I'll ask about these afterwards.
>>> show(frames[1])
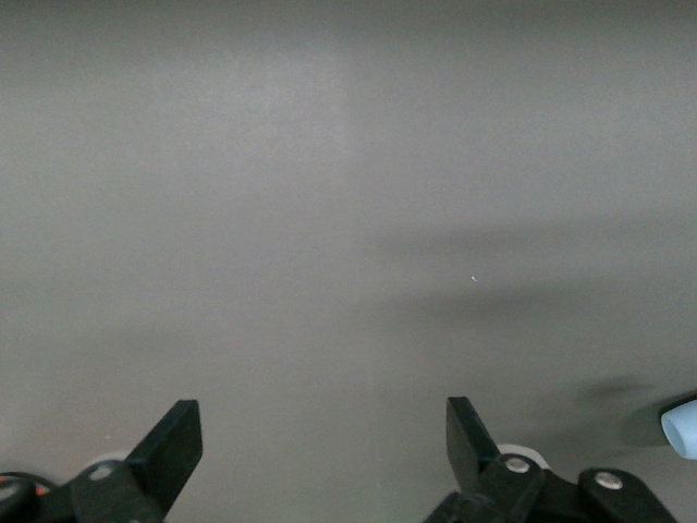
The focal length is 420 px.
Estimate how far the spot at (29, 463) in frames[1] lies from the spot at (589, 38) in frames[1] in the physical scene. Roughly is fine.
902 mm
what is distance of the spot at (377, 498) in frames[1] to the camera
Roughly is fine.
595 mm
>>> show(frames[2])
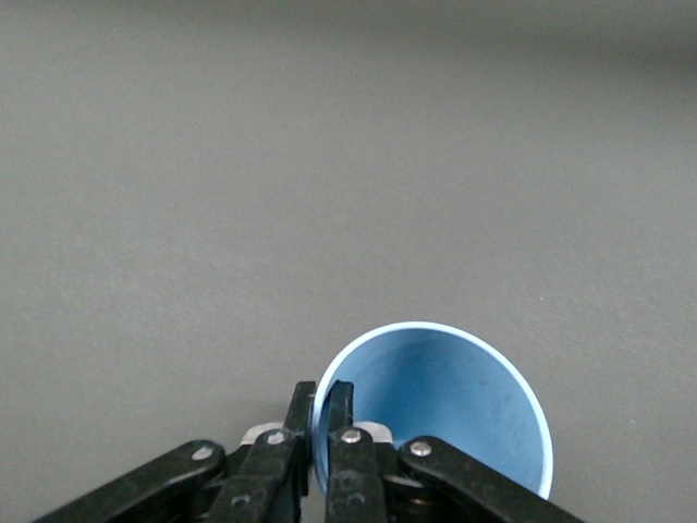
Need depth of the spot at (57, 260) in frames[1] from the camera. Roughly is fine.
524 mm
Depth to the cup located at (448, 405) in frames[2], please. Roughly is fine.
183 mm
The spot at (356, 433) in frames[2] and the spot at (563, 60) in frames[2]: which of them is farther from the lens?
the spot at (563, 60) in frames[2]
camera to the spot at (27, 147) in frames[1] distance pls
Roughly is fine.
489 mm
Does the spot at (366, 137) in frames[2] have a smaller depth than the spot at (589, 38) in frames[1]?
yes
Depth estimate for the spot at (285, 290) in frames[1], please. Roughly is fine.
521 mm
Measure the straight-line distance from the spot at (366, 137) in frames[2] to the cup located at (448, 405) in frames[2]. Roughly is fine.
201 mm
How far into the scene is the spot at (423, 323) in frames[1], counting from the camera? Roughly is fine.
523 mm
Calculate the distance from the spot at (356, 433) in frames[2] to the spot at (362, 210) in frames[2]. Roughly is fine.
185 mm
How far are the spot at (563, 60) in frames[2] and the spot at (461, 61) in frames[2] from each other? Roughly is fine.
86 mm
